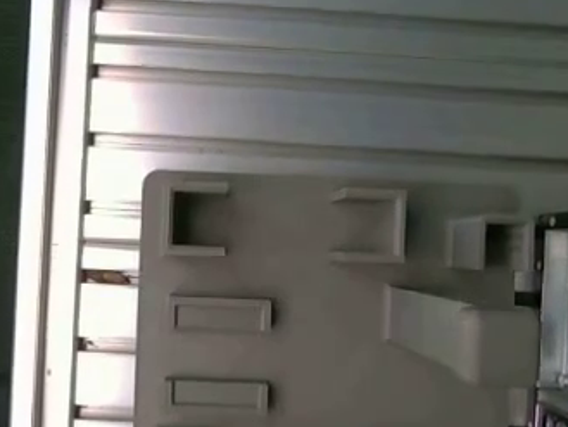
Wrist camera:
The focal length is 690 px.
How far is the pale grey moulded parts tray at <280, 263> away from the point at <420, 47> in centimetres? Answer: ~15.2 centimeters.
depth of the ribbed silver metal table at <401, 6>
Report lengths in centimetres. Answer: ~41.6 centimeters.
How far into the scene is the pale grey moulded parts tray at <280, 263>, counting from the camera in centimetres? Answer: ~39.4 centimeters.
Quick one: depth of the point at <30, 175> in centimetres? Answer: ~38.4 centimeters.
